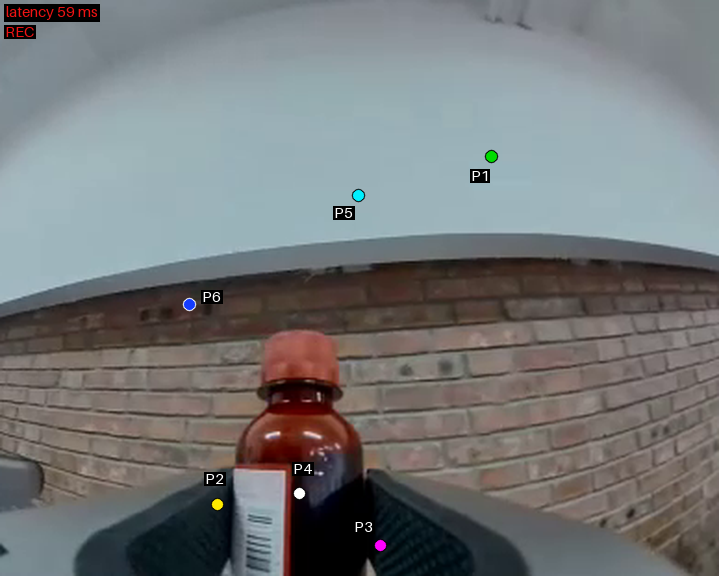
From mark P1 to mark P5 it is 35.2 centimeters.
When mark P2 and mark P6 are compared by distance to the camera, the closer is mark P2.
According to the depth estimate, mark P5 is 58.0 centimeters from the camera.
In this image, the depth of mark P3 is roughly 8.0 centimeters.
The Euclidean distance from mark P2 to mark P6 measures 65.4 centimeters.
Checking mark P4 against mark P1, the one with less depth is mark P4.
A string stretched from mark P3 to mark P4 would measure 3.9 centimeters.
